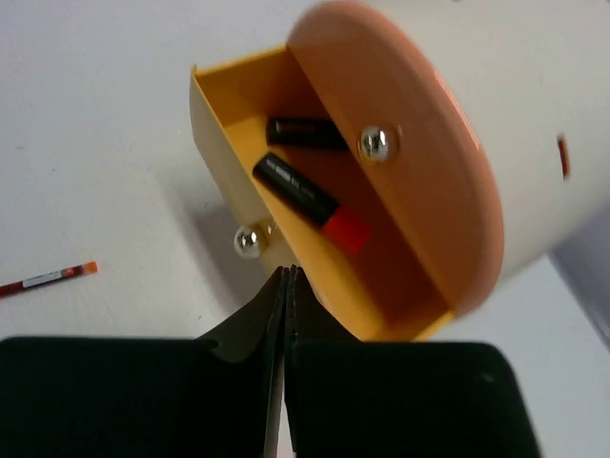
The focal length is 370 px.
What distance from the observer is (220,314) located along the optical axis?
36.1 centimetres

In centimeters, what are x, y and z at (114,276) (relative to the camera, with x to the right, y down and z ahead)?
(-18.0, 3.9, 35.0)

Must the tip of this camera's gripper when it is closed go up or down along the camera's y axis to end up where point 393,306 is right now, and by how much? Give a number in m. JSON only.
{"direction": "down", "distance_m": 0.041}

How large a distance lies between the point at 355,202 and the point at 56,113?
326mm

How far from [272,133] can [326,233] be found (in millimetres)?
95

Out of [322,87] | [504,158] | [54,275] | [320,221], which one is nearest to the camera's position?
[504,158]

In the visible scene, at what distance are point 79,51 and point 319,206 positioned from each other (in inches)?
13.53

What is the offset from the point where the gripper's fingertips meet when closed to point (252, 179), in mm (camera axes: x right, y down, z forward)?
(-25, -49, 74)

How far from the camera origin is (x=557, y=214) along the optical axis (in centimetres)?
20.0

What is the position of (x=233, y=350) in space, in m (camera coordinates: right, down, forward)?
(-0.014, 0.022, 0.071)

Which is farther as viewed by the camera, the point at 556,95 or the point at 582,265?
the point at 582,265

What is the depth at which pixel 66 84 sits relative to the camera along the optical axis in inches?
15.65

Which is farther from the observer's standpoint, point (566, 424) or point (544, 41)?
point (566, 424)

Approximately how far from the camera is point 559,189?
0.631ft

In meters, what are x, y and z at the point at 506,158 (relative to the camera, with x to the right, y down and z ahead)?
(0.095, -0.036, 0.174)

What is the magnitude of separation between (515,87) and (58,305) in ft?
1.256

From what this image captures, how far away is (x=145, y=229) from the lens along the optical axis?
14.54 inches

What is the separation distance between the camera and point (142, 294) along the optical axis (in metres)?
0.350

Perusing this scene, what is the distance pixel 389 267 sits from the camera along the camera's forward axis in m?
0.305

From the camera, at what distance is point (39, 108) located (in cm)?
38.3

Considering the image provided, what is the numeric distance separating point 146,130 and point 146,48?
11.1cm

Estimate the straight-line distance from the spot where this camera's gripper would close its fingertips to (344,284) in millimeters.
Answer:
150

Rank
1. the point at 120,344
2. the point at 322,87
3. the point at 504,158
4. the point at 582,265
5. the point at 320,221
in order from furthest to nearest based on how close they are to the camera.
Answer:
the point at 582,265 > the point at 320,221 > the point at 322,87 > the point at 504,158 > the point at 120,344

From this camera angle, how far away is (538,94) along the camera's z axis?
185 mm

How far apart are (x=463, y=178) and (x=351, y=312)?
0.146m

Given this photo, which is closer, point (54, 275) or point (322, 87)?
point (322, 87)

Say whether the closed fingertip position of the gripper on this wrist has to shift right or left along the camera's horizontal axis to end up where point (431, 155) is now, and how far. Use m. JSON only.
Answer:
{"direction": "right", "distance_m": 0.070}
